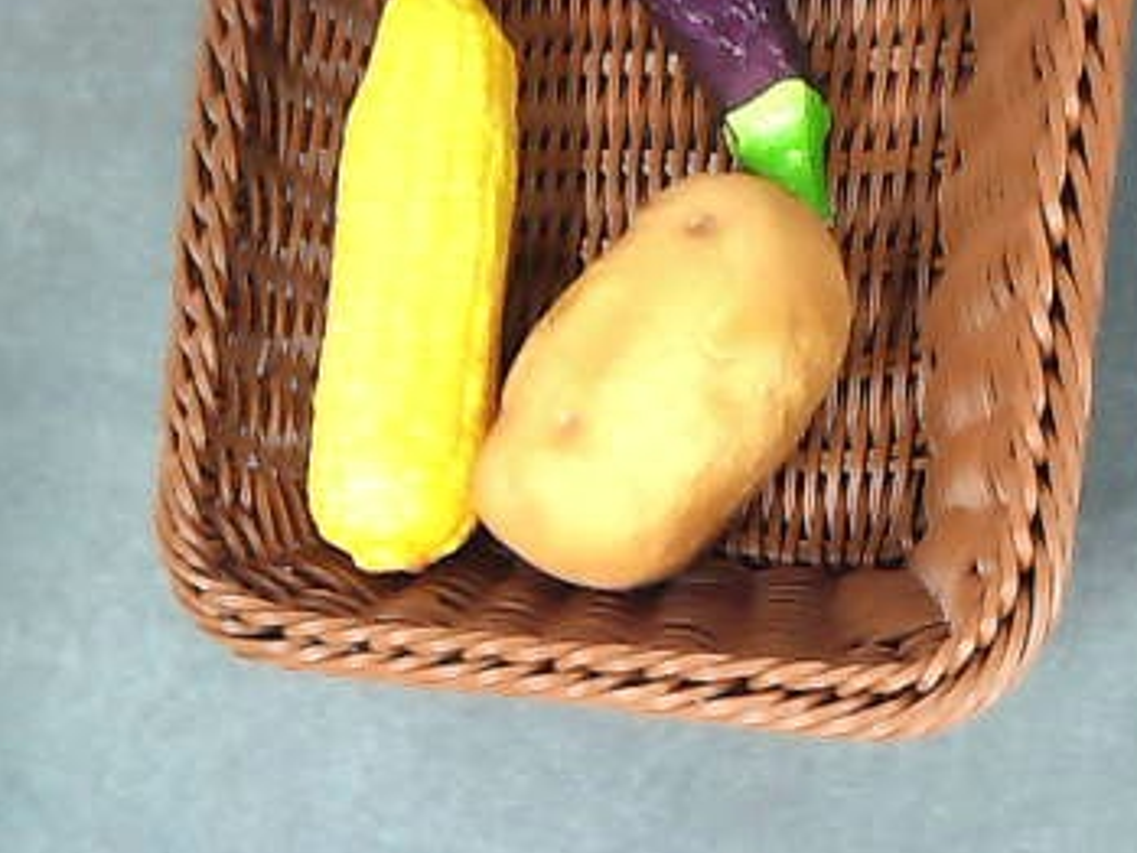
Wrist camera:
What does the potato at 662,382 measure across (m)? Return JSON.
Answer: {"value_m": 0.056}
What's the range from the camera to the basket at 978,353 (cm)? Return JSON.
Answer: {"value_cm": 29.6}
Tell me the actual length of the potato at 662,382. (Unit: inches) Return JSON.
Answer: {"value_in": 3.6}
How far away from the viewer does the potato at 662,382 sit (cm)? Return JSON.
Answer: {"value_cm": 28.4}
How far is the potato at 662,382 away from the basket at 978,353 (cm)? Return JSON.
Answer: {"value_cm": 6.5}
